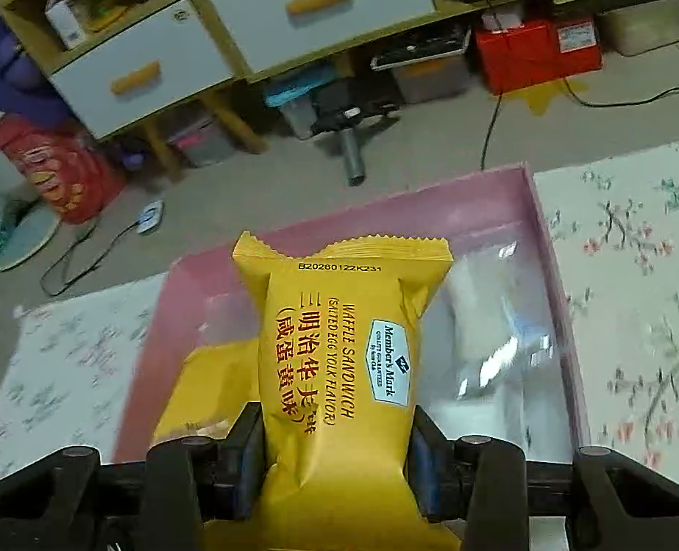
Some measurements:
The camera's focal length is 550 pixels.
Which one is closer up, the pink box @ (544, 238) or the yellow waffle sandwich packet @ (342, 348)? -> The yellow waffle sandwich packet
Figure out whether pixel (208, 286) or pixel (268, 56) is nearer the camera. -> Pixel (208, 286)
Pixel (469, 325) is how far from the camera in centimeters? Round it. -> 25 cm
Say which is more distant from the camera: pixel (417, 126) or pixel (132, 358). -> Pixel (417, 126)
Which is nearer in depth, pixel (5, 436) or pixel (587, 138)? -> Pixel (5, 436)
Could you tell me how far apart pixel (469, 325) and the yellow waffle sandwich packet @ (342, 348) really are in centimeters? Round it. -> 14 cm
